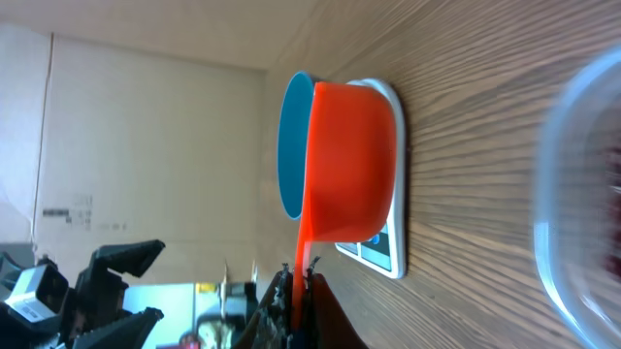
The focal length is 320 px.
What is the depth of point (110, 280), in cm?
40.1
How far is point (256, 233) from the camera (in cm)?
115.4
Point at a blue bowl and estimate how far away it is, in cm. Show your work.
Location: (301, 88)
Edge pixels: (285, 212), (300, 72)
Size in pixels = sqrt((300 - 285)^2 + (212 - 72)^2) = 141 px
Physical size ≈ 16.8 cm
Distance from the camera = focal length * physical size / size in pixels = 320 * 16.8 / 141 = 38.1 cm
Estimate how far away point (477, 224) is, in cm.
24.2
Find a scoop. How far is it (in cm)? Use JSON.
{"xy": [352, 129], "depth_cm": 10.1}
